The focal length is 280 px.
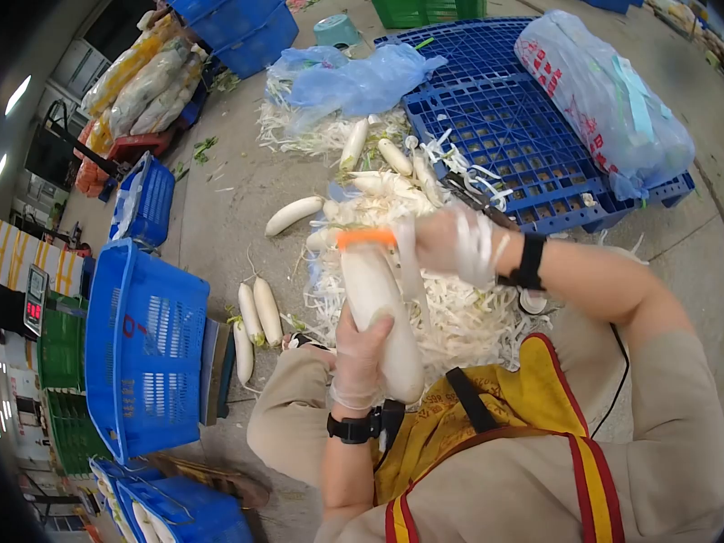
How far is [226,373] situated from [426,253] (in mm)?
921

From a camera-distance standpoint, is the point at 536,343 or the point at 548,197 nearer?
the point at 536,343

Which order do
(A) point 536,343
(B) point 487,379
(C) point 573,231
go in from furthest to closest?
(C) point 573,231
(B) point 487,379
(A) point 536,343

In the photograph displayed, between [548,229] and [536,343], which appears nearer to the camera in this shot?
[536,343]

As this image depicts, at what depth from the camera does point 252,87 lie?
4.897ft

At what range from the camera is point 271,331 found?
0.85m

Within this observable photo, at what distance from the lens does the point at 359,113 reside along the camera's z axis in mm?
971

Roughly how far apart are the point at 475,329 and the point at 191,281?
0.85 meters

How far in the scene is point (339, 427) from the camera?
11.82 inches

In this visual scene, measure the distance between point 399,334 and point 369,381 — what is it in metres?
0.07

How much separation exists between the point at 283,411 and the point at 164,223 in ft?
4.88

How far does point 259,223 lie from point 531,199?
0.96m

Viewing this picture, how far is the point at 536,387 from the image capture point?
0.32 m

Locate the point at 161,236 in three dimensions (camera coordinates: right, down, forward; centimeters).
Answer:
(-118.3, -20.7, 131.7)

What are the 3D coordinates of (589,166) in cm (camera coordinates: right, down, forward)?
(64.6, -31.2, 55.8)

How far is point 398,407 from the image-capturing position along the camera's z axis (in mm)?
328

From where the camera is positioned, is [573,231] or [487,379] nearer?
[487,379]

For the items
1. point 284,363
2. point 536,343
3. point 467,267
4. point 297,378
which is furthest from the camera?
point 284,363

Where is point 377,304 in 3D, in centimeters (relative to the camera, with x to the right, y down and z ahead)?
(1.7, 3.7, 31.5)

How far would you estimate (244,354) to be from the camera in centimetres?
87.0

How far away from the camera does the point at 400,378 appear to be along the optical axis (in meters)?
0.32

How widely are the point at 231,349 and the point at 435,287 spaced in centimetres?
73.6

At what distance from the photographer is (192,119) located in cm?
173.8
